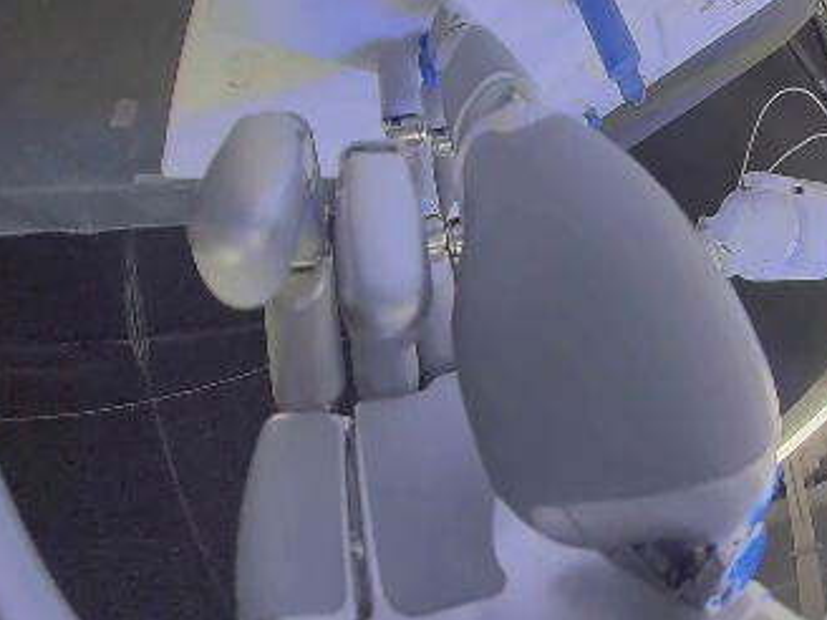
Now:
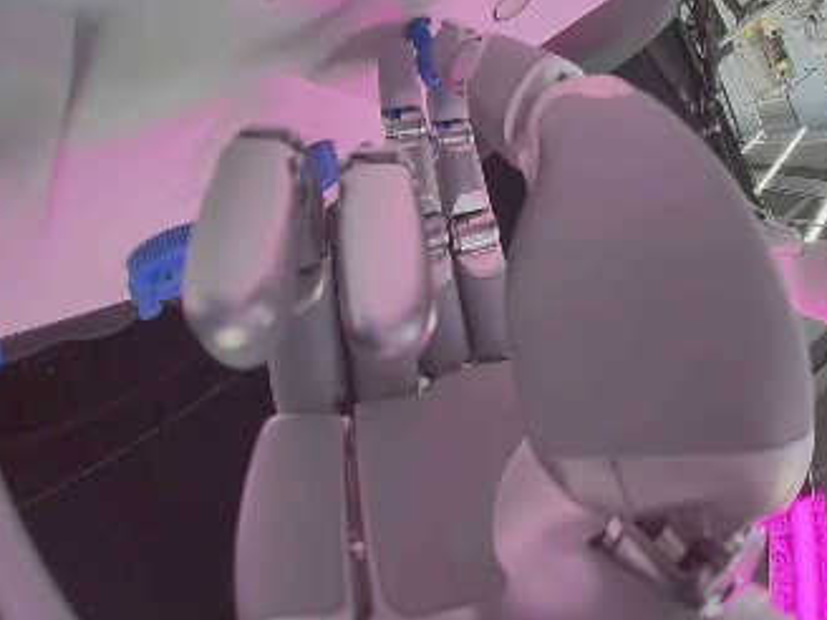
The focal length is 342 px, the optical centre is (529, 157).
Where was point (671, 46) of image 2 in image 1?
[812, 41]
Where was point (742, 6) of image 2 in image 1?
out of view
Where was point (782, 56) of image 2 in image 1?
out of view
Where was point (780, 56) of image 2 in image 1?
out of view
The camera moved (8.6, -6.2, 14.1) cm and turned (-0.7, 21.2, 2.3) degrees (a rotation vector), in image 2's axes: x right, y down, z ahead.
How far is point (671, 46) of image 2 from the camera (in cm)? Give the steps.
In image 1: (812, 41)
Lens distortion: too large to triangulate
Depth ≈ 69.0 cm
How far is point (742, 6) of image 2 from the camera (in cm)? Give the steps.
In image 1: out of view, so can't triangulate
Depth ≈ 320.0 cm
